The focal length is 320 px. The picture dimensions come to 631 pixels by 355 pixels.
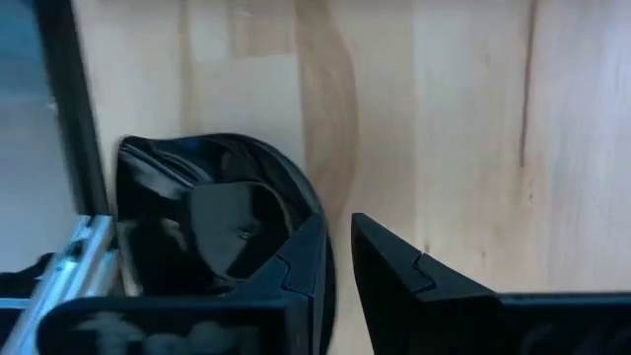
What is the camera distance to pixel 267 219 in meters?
0.132

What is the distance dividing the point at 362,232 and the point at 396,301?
0.083 ft

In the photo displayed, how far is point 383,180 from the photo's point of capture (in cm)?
12.7

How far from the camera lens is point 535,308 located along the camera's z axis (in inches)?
1.38

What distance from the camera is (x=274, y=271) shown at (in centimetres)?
6.7

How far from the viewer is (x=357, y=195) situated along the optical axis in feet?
0.426

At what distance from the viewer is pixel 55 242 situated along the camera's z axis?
16.2 centimetres

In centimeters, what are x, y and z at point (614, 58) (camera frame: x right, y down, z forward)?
(10.0, -3.9, 10.6)

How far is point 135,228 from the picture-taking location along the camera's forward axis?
144 millimetres

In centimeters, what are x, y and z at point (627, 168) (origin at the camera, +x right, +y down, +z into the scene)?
(11.0, -0.3, 11.1)

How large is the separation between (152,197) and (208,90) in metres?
0.052

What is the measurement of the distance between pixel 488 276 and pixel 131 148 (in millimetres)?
151

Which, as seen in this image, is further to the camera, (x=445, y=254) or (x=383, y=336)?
(x=445, y=254)

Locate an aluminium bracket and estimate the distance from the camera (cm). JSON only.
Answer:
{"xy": [59, 266], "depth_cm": 14.5}

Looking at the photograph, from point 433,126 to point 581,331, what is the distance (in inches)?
3.65

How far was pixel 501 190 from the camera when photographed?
0.393ft

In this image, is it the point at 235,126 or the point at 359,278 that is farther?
the point at 235,126
